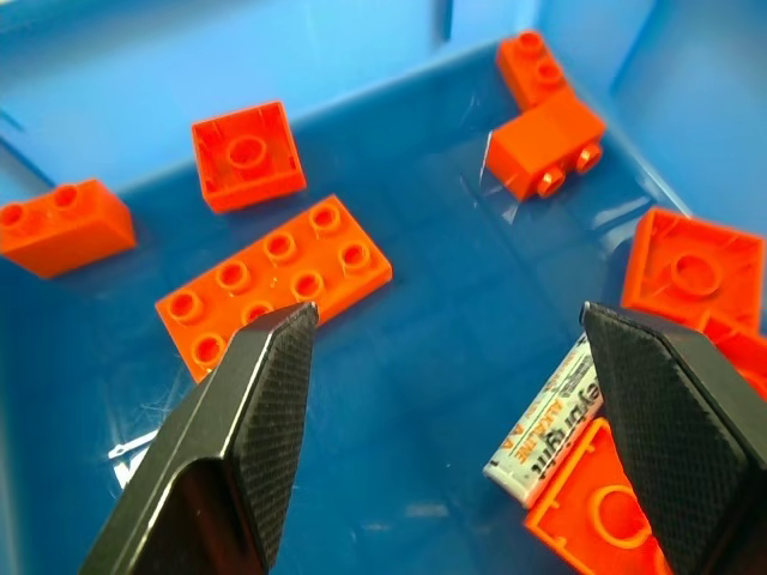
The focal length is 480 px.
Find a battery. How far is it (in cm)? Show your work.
Pixel: (542, 437)
Endpoints: (531, 404), (576, 436)
Apparent size = √((576 - 531)² + (436 - 404)²) = 55 px
Physical size ≈ 1.3 cm
Depth = focal length · physical size / apparent size = 480 · 1.3 / 55 = 11.3 cm
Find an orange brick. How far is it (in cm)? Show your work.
Pixel: (320, 258)
Endpoints: (179, 350), (366, 234)
Apparent size = √((366 - 179)² + (350 - 234)²) = 220 px
Physical size ≈ 6.0 cm
Depth = focal length · physical size / apparent size = 480 · 6.0 / 220 = 13.1 cm
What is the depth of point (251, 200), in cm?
14.6
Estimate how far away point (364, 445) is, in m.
0.120
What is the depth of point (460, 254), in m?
0.145
